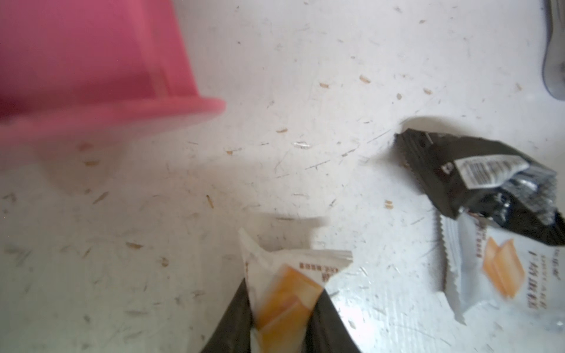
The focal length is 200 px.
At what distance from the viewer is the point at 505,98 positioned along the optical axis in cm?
13.1

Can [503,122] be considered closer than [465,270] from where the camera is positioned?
No

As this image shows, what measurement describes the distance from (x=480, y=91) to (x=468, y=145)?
2.61 inches

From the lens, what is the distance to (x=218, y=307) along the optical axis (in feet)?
0.310

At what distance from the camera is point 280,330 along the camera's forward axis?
0.225ft

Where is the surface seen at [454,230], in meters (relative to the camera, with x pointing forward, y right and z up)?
(0.109, 0.096, -0.029)

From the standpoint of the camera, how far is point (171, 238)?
0.093 metres

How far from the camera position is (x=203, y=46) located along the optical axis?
0.101 m

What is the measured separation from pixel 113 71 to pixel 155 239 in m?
0.077

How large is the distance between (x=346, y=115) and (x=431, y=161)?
1.85 inches

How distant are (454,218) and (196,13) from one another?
5.99 inches

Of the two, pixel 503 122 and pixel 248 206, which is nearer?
pixel 248 206

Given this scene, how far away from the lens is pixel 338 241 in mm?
106

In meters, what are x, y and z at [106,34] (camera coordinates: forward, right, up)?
(0.093, -0.083, 0.062)

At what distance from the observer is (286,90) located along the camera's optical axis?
0.349 feet

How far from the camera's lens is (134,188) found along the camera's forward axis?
0.091 meters

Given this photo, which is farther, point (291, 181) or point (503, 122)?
point (503, 122)
